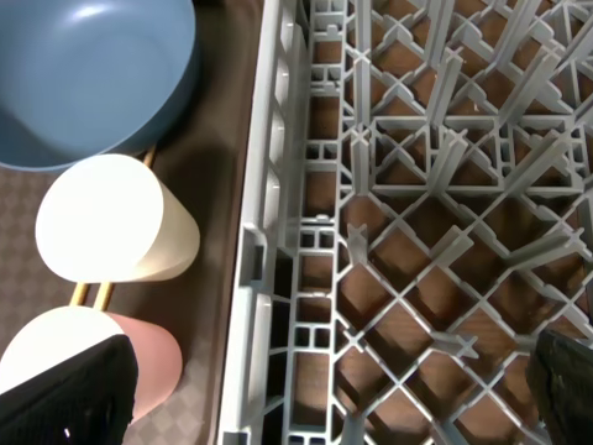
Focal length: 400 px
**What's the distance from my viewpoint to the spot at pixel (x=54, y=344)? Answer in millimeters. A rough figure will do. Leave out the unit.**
219

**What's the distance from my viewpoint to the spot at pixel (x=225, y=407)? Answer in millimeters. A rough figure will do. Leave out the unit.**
183

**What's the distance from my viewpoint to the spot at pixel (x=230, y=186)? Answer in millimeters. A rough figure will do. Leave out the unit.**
319

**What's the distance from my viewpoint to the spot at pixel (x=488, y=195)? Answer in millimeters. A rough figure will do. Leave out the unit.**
277

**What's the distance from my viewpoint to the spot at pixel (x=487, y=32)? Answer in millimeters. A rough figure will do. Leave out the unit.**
314

